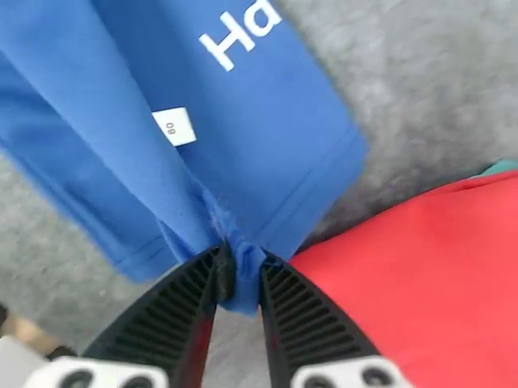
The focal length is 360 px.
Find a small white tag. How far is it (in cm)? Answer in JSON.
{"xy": [174, 126], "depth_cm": 18.0}
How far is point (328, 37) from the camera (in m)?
0.19
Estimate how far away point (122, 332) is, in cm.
8.4
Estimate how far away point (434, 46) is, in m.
0.20
